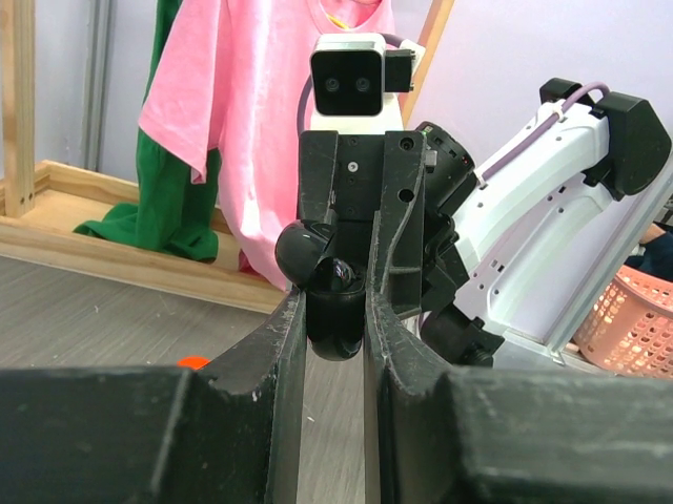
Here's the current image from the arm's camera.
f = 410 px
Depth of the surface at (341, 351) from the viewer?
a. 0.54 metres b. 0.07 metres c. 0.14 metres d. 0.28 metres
c
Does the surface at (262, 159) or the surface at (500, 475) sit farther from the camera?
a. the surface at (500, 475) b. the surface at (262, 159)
b
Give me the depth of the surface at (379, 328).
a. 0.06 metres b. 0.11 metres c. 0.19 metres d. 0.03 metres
b
